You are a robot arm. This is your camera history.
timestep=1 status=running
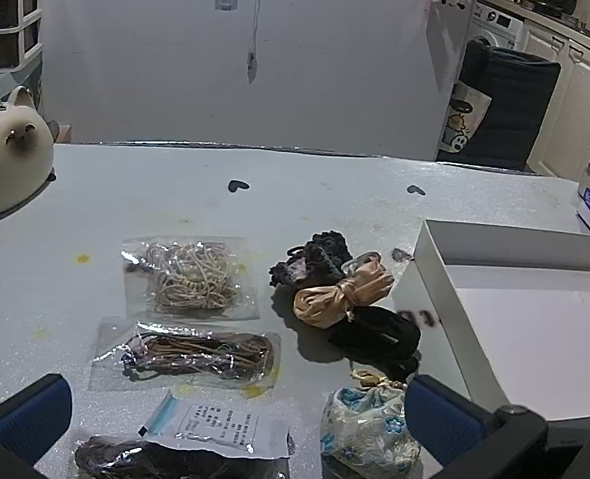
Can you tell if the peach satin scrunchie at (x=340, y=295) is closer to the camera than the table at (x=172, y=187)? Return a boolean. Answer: True
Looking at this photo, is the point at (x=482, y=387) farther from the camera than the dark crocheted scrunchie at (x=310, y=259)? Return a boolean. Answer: False
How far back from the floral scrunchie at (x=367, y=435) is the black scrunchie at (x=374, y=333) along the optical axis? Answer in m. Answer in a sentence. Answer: It's 0.102 metres deeper.
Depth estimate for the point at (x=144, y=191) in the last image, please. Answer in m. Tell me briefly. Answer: 0.611 metres, roughly.
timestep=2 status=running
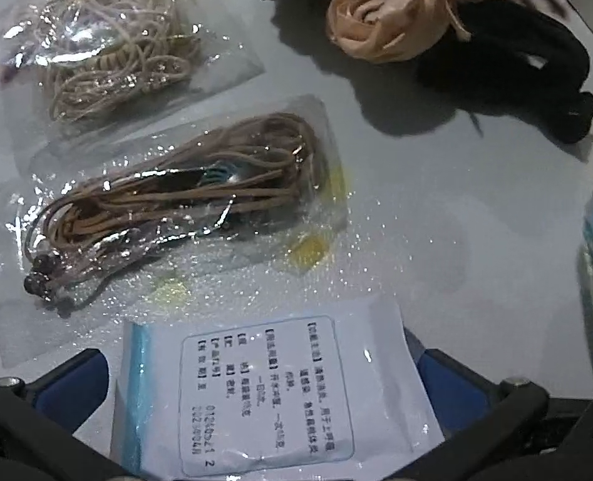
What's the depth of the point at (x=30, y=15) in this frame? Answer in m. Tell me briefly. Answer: Roughly 0.176 metres from the viewpoint.
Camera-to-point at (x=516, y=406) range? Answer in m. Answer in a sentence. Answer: It's roughly 0.084 metres from the lens.
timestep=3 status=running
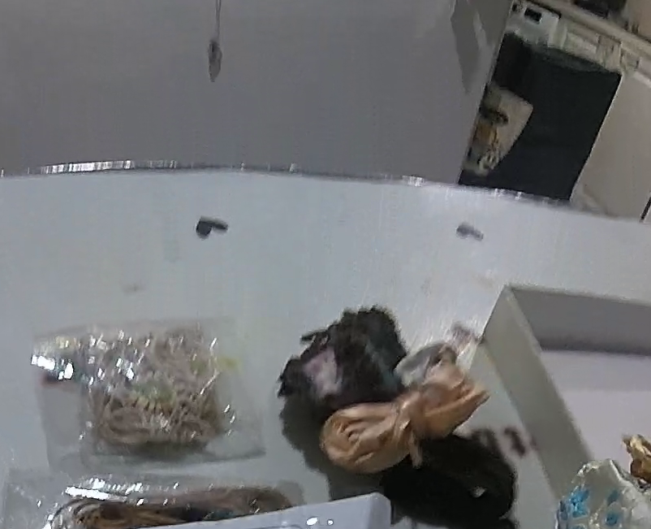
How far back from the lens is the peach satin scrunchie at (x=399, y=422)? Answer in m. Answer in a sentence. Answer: It's about 0.302 metres away.
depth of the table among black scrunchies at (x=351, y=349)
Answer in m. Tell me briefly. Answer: Around 0.342 metres.
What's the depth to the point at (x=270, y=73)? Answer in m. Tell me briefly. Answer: About 1.183 metres.
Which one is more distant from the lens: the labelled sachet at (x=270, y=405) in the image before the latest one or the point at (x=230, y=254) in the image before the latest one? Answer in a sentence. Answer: The point at (x=230, y=254) in the image before the latest one is more distant.
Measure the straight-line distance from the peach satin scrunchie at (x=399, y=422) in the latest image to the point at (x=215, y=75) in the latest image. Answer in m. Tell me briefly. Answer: Best guess: 1.003 metres.
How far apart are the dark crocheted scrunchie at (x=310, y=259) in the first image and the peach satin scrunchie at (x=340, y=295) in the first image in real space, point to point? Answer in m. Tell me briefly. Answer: Roughly 0.056 metres.
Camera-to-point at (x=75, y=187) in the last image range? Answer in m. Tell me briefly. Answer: Close to 0.537 metres.
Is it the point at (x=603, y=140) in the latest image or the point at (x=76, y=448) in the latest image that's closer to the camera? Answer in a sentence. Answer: The point at (x=76, y=448) in the latest image is closest.
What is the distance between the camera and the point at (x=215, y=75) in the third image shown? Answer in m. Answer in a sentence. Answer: It's 1.158 metres away.
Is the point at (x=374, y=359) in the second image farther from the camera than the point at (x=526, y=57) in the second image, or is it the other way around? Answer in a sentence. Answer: I'd go with the point at (x=526, y=57) in the second image.
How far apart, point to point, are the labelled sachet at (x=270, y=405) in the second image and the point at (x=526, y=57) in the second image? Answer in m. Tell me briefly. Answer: About 0.161 metres, straight-line.
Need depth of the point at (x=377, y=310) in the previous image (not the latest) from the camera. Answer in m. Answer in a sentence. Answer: It's roughly 0.148 metres from the lens.
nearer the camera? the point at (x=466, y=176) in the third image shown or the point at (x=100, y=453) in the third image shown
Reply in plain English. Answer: The point at (x=100, y=453) in the third image shown, I think.
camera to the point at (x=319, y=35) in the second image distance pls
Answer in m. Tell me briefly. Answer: Looks like 0.204 metres.
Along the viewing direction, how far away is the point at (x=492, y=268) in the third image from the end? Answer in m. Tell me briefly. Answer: Roughly 0.584 metres from the viewpoint.
